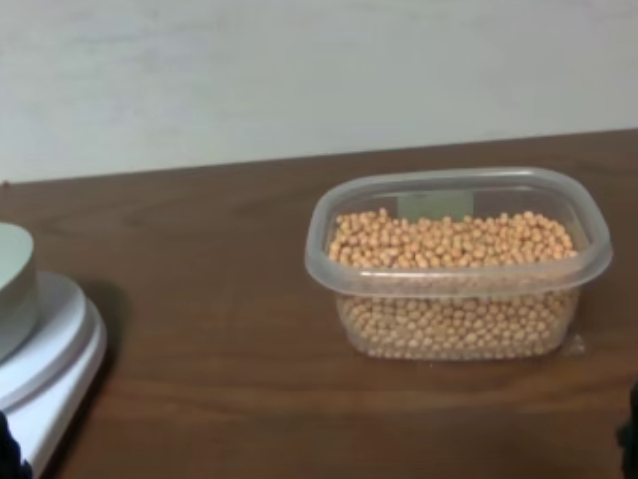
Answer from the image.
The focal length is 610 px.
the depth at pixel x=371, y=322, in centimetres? ~32.9 centimeters
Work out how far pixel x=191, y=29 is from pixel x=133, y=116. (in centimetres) ~11.1 centimeters
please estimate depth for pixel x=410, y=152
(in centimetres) ~60.2 centimeters
